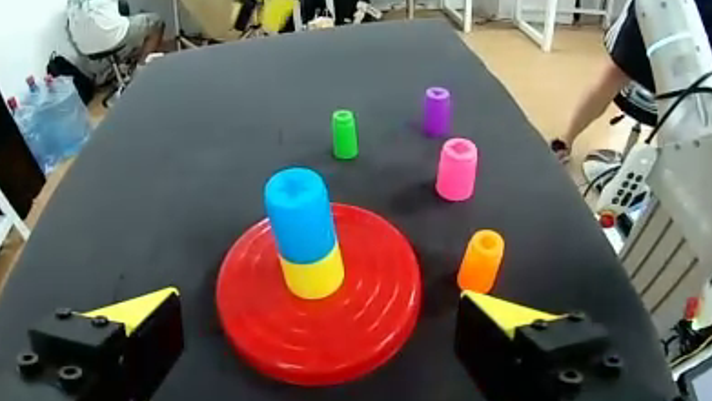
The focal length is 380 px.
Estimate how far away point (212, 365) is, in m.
0.265
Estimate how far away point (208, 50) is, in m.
0.825
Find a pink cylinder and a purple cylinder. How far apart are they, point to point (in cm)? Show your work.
Pink cylinder: pixel (459, 155), depth ≈ 35.0 cm
Purple cylinder: pixel (436, 119), depth ≈ 45.1 cm
Gap in the image plane ≈ 4.5 cm
Depth gap = 45.1 - 35.0 = 10.1 cm
Straight-line distance = √(gap in the image plane² + depth gap²) = √(4.5² + 10.1²) = 11.1 cm
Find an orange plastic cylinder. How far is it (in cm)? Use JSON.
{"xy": [485, 248], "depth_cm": 26.2}
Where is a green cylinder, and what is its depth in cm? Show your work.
Position in the image: (343, 119)
Edges: (342, 109), (346, 158)
Span in the image = √((346 - 342)² + (158 - 109)²) = 49 px
True span ≈ 5.7 cm
Distance from the camera = focal length × true span / span in the image = 380 × 5.7 / 49 = 44.2 cm
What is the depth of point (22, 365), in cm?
4.8
